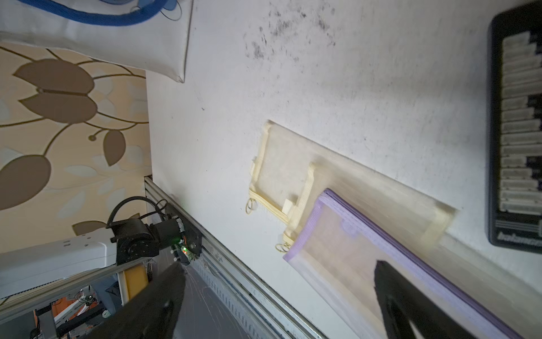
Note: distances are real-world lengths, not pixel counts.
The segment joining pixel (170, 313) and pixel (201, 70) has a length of thirty-nine centimetres.
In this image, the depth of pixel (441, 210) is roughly sixteen centimetres.
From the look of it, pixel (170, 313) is nine centimetres from the camera.
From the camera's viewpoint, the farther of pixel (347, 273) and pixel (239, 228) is pixel (239, 228).
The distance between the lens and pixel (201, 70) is thirty-eight centimetres.
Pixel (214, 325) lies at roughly forty-eight centimetres from the camera.
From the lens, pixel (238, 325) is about forty centimetres away.
